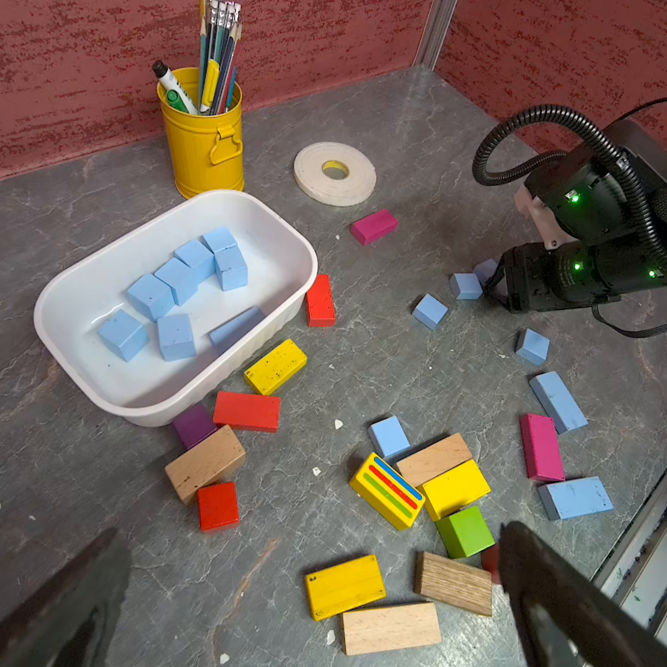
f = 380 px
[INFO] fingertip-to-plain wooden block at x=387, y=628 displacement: 0.055 m to the right, then 0.229 m down, then 0.095 m forward.
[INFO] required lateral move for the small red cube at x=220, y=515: Left.
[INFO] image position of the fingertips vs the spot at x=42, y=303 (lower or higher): Lower.
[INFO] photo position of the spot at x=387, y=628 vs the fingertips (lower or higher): Lower.
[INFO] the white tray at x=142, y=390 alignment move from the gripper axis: 0.165 m to the left, then 0.123 m down.
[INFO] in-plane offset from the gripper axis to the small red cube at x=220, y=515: 0.073 m to the left, then 0.165 m down.
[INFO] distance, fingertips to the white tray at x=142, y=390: 0.312 m.
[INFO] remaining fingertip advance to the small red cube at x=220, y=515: 0.138 m.
